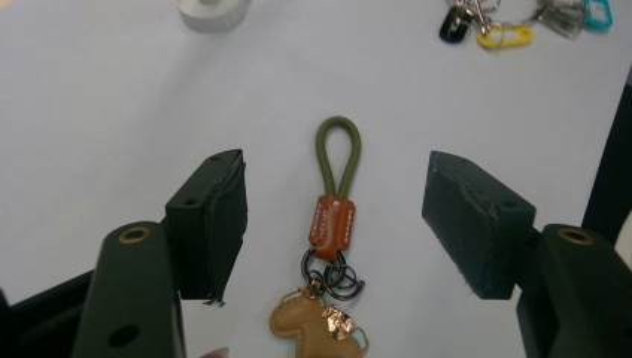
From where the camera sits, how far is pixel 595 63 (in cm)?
26.0

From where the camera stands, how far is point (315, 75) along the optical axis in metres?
0.259

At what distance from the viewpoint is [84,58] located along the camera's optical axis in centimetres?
26.8

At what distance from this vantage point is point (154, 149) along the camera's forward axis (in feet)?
0.768

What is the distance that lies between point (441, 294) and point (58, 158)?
0.912 ft

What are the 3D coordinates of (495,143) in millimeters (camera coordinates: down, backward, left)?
(-25, -233, -132)

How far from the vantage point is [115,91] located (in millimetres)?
255

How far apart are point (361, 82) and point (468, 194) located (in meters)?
0.188

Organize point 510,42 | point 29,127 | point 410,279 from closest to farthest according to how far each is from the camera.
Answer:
point 410,279, point 29,127, point 510,42

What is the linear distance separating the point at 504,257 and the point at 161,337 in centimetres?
7.5

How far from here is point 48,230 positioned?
21.1 centimetres

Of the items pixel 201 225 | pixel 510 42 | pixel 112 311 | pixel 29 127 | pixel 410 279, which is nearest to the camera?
pixel 112 311

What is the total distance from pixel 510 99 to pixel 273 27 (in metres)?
0.202

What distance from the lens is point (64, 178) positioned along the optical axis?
226mm

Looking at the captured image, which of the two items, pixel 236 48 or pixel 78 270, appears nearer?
pixel 78 270

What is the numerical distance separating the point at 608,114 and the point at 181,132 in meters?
0.322

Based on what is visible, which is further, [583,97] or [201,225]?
[583,97]

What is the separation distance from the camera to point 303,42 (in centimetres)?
27.2

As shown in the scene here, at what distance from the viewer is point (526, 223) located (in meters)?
0.074

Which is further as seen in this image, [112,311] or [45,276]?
[45,276]

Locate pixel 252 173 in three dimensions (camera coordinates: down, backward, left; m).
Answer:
(-0.003, -0.226, 0.043)

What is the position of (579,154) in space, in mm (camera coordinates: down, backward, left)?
(-17, -229, -190)

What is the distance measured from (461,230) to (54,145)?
10.95 inches
